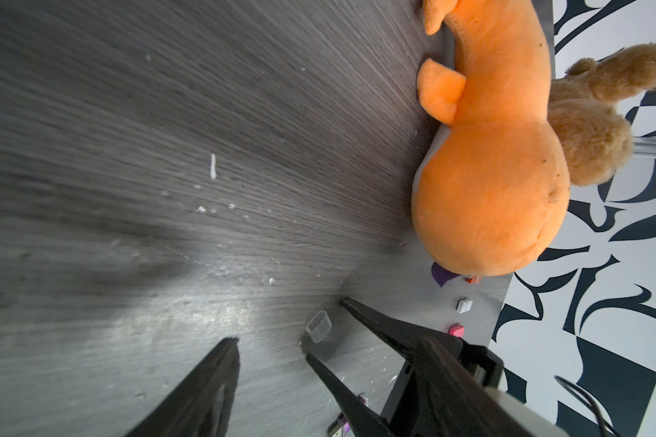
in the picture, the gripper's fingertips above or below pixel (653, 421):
above
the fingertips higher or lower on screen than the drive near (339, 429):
higher
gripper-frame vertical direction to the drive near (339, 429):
down
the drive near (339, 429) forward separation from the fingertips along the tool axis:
55 mm
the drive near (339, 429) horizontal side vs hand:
right
